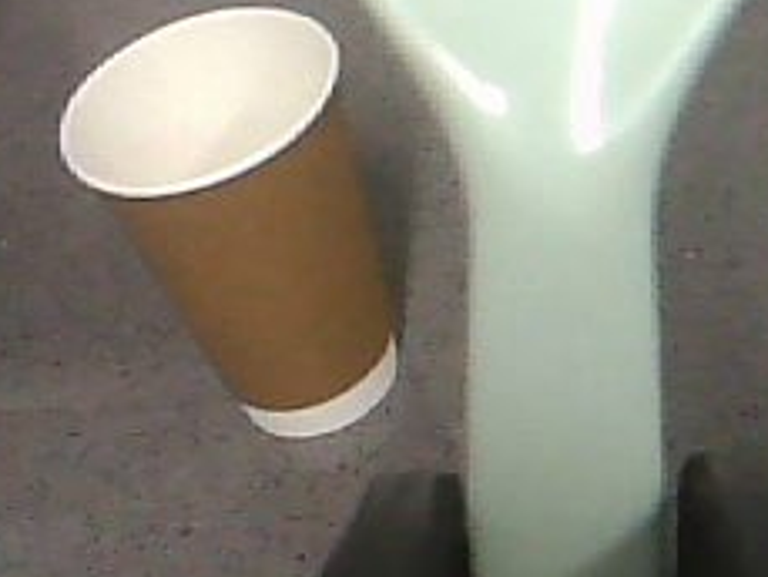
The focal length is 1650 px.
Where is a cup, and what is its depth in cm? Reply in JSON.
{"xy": [212, 139], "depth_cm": 56.5}
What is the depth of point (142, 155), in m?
0.550
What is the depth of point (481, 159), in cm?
12.2
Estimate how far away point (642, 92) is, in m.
0.123
